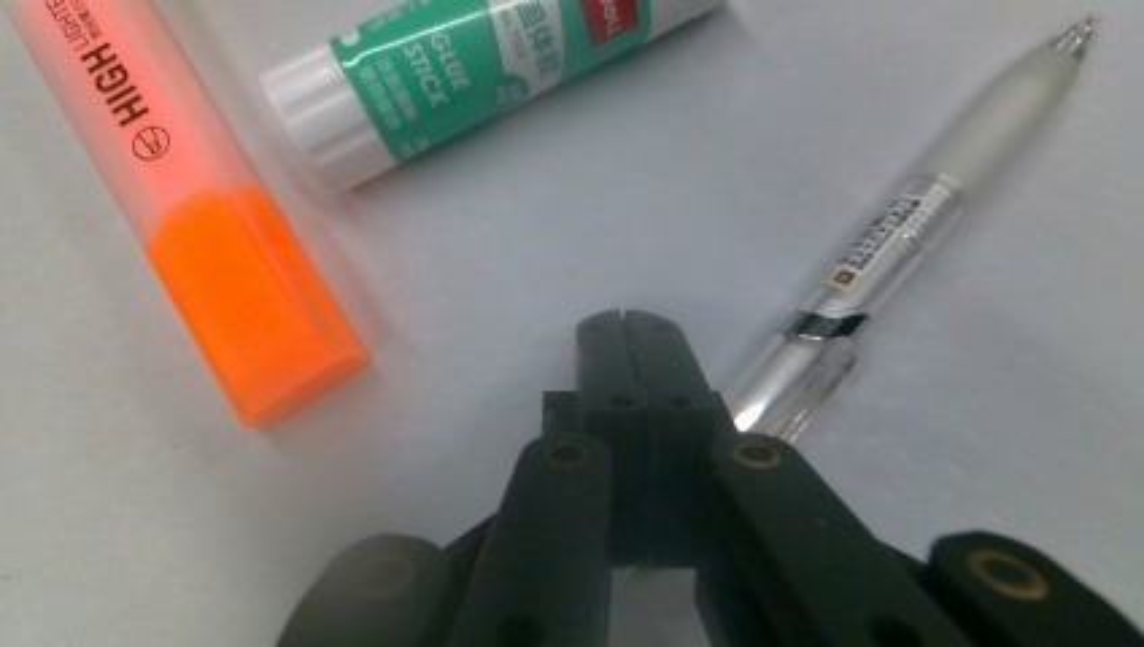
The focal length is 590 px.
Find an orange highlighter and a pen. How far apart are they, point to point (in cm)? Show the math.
Orange highlighter: pixel (276, 338), depth ≈ 10.2 cm
Pen: pixel (789, 381), depth ≈ 11.2 cm
Offset in the image plane ≈ 9.3 cm
Depth offset = 11.2 - 10.2 = 1.0 cm
Total distance = sqrt(offset in the image plane^2 + depth offset^2) = sqrt(9.3^2 + 1.0^2) = 9.4 cm
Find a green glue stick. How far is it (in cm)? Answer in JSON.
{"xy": [435, 66], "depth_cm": 10.3}
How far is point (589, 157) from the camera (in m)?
0.123
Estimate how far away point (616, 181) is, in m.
0.121
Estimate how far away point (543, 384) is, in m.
0.113
